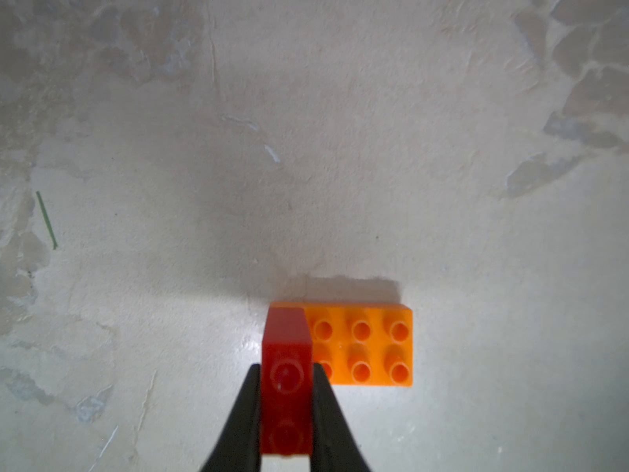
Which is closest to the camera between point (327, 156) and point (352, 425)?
point (327, 156)
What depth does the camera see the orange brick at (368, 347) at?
12.4 centimetres
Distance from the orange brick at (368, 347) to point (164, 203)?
11.4 centimetres
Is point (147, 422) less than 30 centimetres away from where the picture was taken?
yes
